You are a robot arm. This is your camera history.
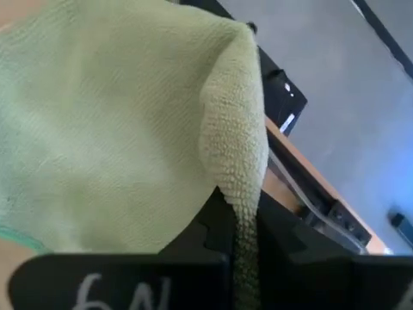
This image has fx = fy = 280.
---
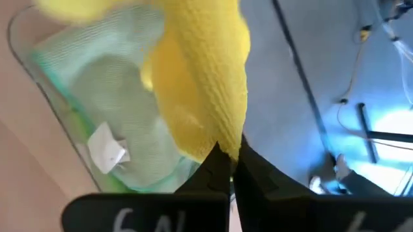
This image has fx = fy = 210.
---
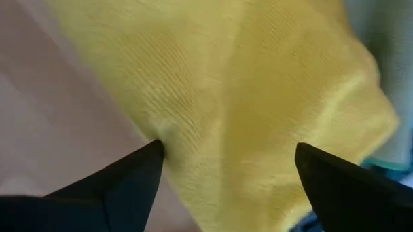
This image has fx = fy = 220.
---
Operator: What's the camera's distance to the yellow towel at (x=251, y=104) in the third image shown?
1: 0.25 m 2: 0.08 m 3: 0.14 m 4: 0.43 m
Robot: 3
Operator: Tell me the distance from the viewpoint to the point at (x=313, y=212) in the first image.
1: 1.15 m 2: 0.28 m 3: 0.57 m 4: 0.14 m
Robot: 2
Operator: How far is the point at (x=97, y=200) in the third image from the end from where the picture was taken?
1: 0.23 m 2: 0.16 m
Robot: 2
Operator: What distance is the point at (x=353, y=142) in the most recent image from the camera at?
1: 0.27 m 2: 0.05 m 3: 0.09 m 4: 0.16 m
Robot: 4
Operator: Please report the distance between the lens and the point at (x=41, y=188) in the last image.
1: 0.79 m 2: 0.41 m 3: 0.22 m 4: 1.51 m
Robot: 3
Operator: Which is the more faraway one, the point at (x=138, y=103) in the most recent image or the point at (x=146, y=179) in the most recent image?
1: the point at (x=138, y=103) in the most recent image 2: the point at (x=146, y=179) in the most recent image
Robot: 1
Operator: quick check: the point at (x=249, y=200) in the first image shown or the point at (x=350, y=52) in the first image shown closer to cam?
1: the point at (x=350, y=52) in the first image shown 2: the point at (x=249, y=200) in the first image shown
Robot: 2
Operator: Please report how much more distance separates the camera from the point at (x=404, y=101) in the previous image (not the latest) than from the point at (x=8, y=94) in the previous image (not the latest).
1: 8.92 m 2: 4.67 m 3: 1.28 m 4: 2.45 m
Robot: 4
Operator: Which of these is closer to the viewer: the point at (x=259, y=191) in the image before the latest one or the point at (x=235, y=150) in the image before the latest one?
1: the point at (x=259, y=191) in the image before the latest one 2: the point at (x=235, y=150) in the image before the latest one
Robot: 1
